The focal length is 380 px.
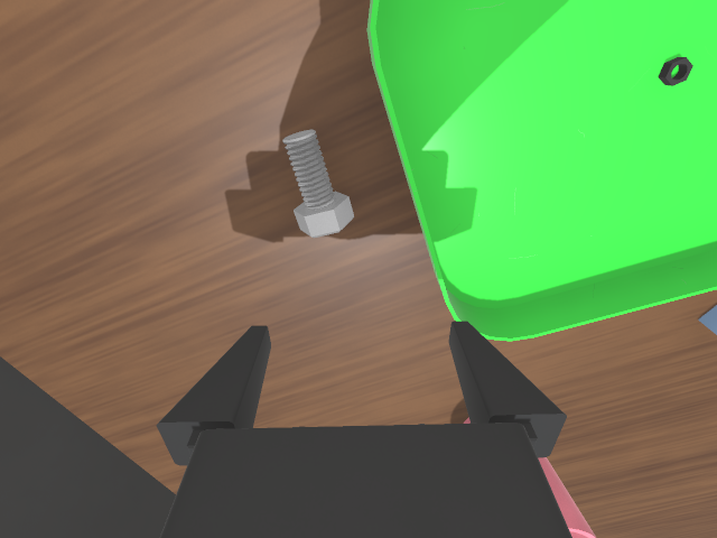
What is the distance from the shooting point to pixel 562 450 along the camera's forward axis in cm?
31.6

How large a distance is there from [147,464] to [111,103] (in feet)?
0.948

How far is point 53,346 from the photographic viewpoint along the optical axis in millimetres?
248

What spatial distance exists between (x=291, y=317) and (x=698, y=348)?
27.8 centimetres

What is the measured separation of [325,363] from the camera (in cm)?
26.0

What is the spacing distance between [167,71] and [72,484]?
0.398 m

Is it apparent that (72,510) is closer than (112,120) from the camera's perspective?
No

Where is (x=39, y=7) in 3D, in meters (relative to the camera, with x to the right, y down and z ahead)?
(-0.130, -0.107, 0.154)

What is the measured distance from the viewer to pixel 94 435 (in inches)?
15.51

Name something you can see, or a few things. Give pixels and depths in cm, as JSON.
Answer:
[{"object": "tray", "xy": [555, 152], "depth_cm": 18.4}, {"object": "bolt", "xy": [316, 188], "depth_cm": 17.5}, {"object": "nut", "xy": [679, 75], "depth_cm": 16.5}]

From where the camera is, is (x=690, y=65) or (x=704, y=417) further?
(x=704, y=417)

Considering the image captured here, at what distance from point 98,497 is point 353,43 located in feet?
1.534

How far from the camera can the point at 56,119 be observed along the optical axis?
6.92 inches

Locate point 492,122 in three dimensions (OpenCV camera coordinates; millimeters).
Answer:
(63, -69, 177)

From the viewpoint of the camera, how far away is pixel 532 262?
0.217 meters

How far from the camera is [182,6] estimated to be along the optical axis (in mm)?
154

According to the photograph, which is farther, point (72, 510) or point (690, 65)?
point (72, 510)

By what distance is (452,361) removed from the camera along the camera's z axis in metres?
0.261
